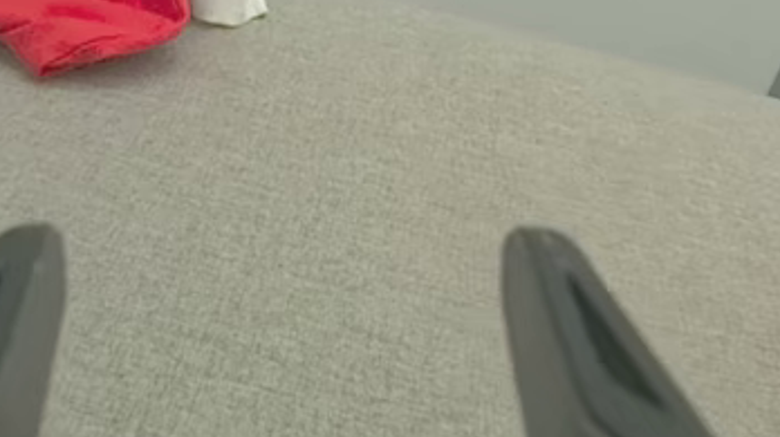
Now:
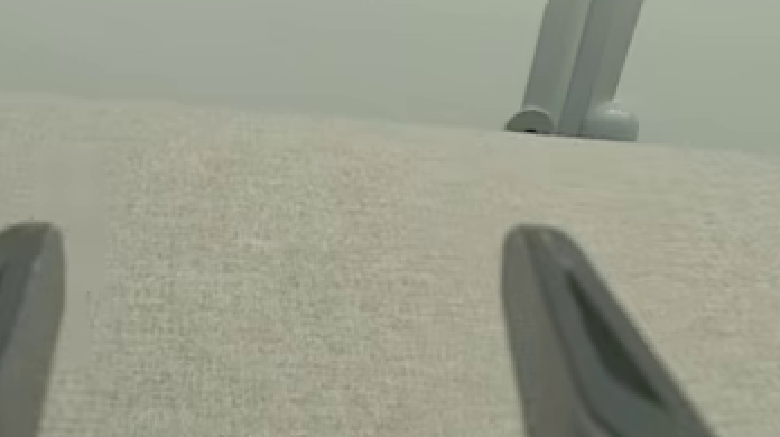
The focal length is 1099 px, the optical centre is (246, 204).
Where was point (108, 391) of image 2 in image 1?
[451, 203]
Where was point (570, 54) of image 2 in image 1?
out of view
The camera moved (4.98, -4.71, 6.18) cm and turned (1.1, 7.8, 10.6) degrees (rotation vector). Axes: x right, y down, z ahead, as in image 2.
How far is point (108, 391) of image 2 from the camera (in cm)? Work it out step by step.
Same point in image 1: (451, 203)
Lens distortion: small
Without the rotation = (451, 203) rotated by (-1.1, -7.8, -10.6) degrees = (298, 200)
Shift in y = 200 − 391 = -191 px
Pixels from centre = 200 − 204 = -4 px
Depth = (focal length × move down − pixels from centre × move ahead) ÷ shift = (1099 × (-4.71) − (-4) × 6.18) ÷ (-191) = (-5176.29 − (-24.72)) ÷ (-191) = -5151.57 ÷ (-191) = 27.0 cm
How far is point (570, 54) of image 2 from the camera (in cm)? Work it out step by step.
Same point in image 1: out of view, so can't triangulate
Depth by eye ≈ 70.9 cm
